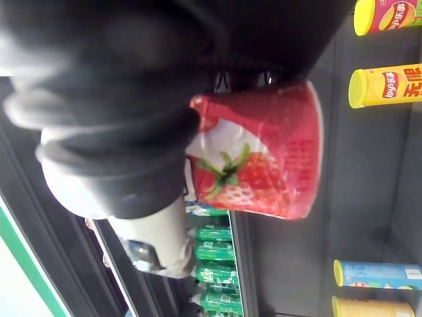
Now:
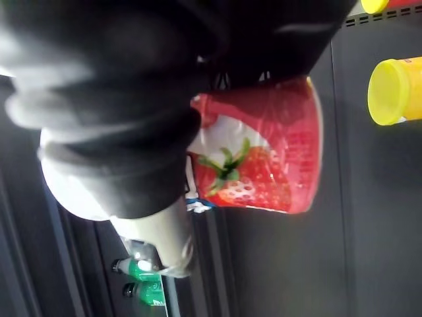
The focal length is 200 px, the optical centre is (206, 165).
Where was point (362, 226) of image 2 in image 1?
[334, 169]
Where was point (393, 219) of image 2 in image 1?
[356, 164]
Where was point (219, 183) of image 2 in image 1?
moved
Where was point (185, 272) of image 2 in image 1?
on the gripper
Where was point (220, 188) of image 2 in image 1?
moved
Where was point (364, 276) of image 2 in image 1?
[332, 201]
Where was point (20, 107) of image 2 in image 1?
on the gripper
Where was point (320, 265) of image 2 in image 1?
hidden
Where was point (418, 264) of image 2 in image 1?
[369, 193]
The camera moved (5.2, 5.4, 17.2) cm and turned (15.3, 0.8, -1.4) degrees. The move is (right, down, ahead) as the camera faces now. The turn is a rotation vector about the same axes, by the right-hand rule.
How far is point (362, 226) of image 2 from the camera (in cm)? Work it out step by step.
Match in image 1: (334, 169)
Lens distortion: small
Without the rotation = (334, 169) rotated by (-15.3, -0.8, 1.4) degrees = (335, 227)
Shift in x = 335 - 362 = -27 px
Pixels from centre = 335 - 206 = 129 px
Depth = (focal length · move right - pixels from centre · move ahead) / shift = (200 · 5.2 - 129 · 17.2) / (-27) = (1040 - 2218.8) / (-27) = -1178.8 / (-27) = 43.7 cm
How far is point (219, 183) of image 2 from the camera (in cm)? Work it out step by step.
Match in image 1: it moved, so can't triangulate
Estimated depth ≈ 9.2 cm
